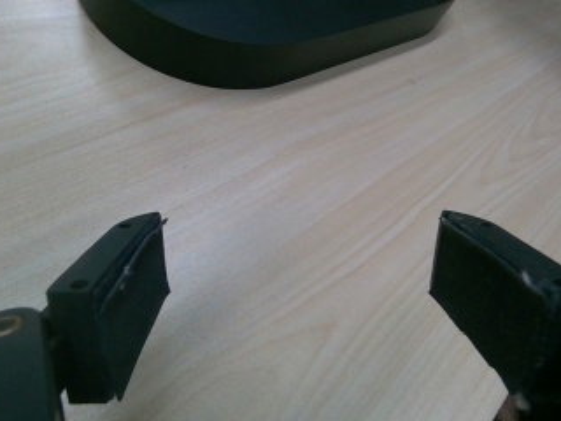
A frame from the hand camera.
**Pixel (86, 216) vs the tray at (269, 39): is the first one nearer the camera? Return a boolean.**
true

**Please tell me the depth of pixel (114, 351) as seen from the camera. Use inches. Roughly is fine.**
3 in

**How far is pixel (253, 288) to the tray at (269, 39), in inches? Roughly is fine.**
5 in

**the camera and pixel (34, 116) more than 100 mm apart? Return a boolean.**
true

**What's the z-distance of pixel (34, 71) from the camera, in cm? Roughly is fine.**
16 cm

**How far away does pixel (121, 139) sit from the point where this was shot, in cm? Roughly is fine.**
16 cm

